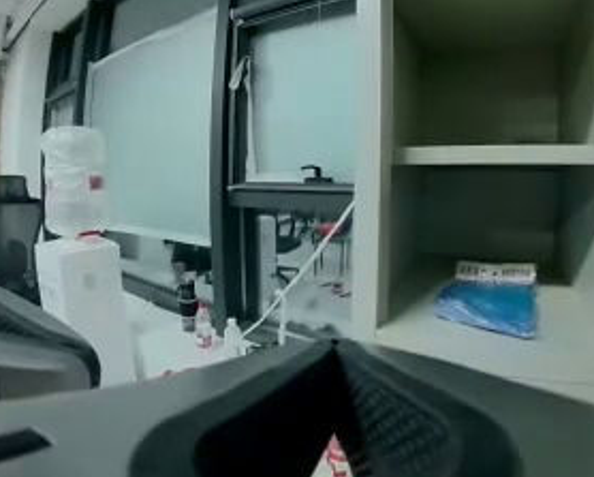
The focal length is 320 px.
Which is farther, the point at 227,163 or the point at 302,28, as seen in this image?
the point at 227,163

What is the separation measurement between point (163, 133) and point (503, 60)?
67.29 inches

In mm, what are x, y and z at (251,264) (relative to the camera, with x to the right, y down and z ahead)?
(-227, 129, 1621)

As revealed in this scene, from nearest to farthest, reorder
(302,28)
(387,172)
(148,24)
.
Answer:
(387,172) < (302,28) < (148,24)

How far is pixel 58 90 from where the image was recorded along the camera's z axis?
247.8 cm

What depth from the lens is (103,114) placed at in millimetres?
2134

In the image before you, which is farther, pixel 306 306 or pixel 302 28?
pixel 306 306

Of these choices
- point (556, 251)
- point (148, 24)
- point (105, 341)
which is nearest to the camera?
point (556, 251)

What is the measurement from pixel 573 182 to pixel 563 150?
9.58 inches

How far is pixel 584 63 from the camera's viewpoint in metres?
0.318

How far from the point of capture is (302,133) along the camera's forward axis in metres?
1.254

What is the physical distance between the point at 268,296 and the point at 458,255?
111.1 cm

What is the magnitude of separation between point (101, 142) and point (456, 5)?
1.444m

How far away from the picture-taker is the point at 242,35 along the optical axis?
1299 millimetres

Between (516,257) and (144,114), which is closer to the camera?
(516,257)

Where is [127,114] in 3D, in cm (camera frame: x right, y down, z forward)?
(-114.1, -77.8, 193.9)

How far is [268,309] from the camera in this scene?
5.386ft

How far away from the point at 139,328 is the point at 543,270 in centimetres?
173.2

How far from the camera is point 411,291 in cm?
48.6

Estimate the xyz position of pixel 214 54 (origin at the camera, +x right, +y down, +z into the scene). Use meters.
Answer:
(-0.398, -0.826, 1.326)

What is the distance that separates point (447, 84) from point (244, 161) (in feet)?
3.266

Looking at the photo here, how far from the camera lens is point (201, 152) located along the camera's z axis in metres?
1.562

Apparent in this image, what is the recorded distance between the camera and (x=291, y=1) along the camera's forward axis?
1.107 meters
